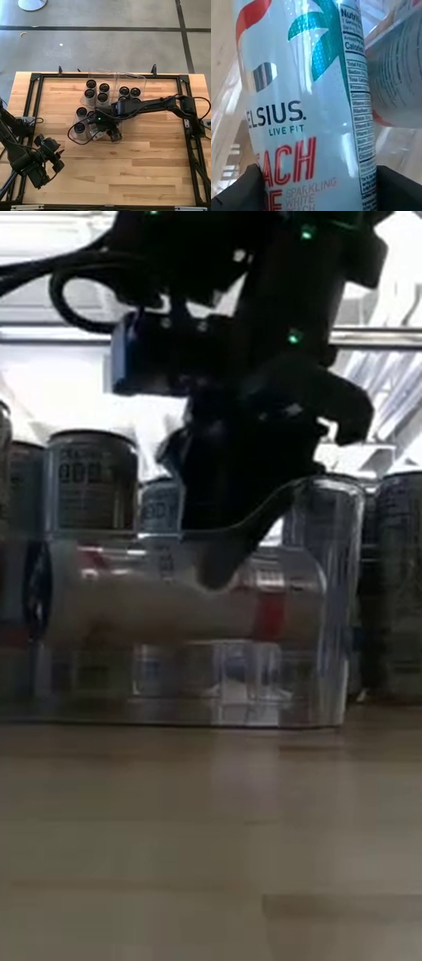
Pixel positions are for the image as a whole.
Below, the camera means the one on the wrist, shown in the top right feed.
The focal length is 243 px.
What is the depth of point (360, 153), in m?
0.088
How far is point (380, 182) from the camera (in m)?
0.092
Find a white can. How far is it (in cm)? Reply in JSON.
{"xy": [310, 112], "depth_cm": 8.3}
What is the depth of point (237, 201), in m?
0.072
